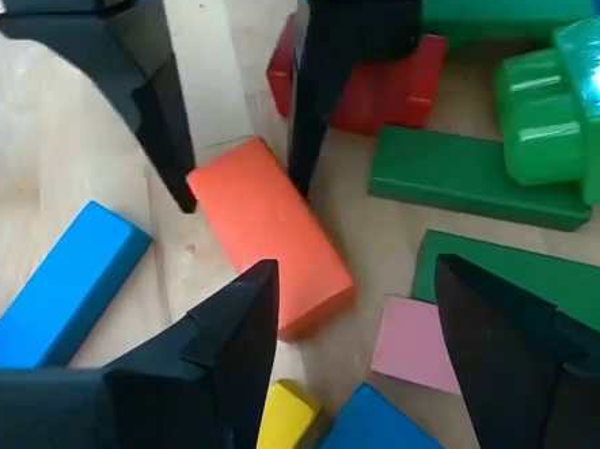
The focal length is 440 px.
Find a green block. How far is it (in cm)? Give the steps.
Pixel: (436, 170)
Opposite edges: (477, 213), (490, 141)
Size in pixels = sqrt((490 - 477)^2 + (213 - 141)^2) = 73 px
True size ≈ 2.5 cm
Distance = focal length * true size / size in pixels = 440 * 2.5 / 73 = 15.1 cm
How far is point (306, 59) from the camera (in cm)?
12.3
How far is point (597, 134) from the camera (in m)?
0.115
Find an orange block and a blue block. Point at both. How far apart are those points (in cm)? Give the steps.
Orange block: pixel (251, 204), depth ≈ 13.8 cm
Blue block: pixel (34, 339), depth ≈ 14.5 cm
Gap in the image plane ≈ 8.6 cm
Depth gap = 14.5 - 13.8 = 0.7 cm
Straight-line distance = sqrt(gap in the image plane^2 + depth gap^2) = sqrt(8.6^2 + 0.7^2) = 8.6 cm
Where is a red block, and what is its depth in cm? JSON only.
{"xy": [391, 88], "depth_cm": 15.3}
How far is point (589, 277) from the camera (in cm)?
13.3
